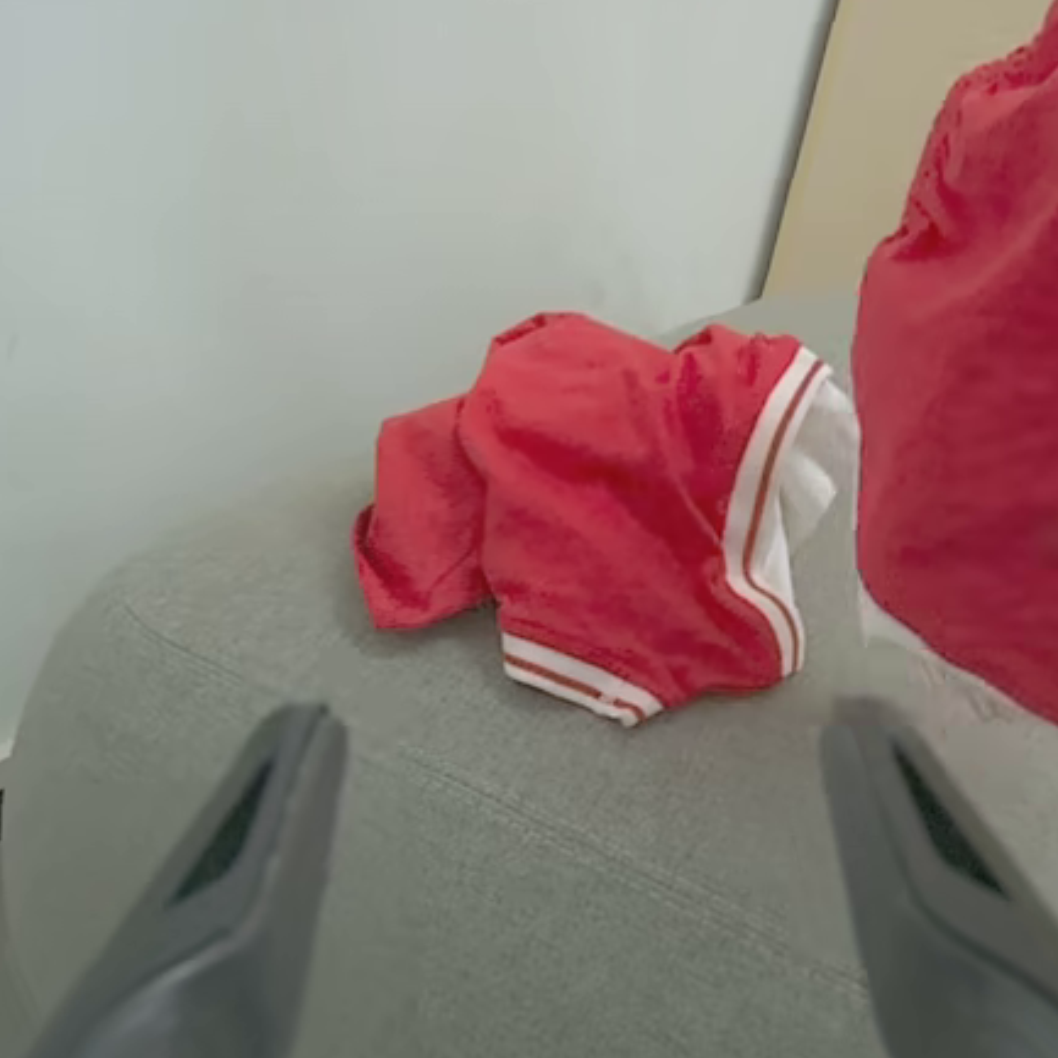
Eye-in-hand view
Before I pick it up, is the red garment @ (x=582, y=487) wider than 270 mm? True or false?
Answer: false
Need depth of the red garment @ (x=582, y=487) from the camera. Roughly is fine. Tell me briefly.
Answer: Close to 458 mm.
